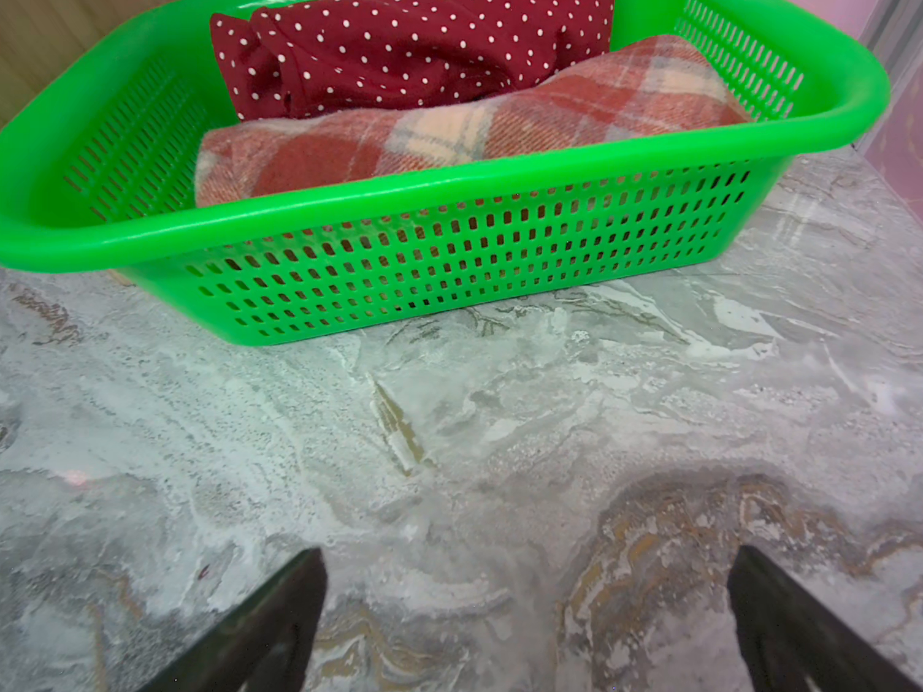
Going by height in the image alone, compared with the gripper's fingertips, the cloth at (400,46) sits higher.
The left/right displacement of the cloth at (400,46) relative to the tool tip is 7.5 centimeters to the left.
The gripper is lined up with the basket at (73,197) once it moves 19.5 centimeters to the left and 5.9 centimeters up.
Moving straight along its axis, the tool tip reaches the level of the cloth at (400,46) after 23.1 centimeters.
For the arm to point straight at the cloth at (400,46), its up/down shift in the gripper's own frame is 12.3 centimeters up.
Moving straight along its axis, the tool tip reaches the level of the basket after 12.0 centimeters.
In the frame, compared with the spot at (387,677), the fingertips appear higher.
